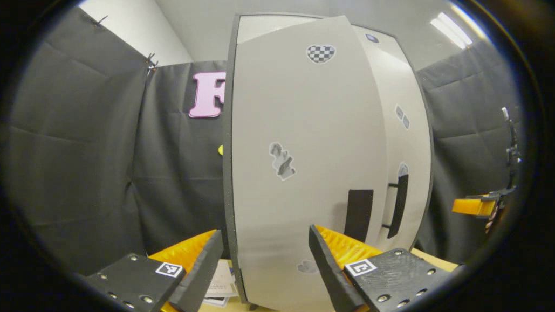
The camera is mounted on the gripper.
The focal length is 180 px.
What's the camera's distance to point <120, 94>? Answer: 54.1 cm
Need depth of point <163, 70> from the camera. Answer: 74.9 cm
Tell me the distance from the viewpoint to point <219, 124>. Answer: 79.8 cm
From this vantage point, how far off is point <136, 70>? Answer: 62.4 cm
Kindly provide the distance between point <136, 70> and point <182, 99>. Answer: 39.8 cm
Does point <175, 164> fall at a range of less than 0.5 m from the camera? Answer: No
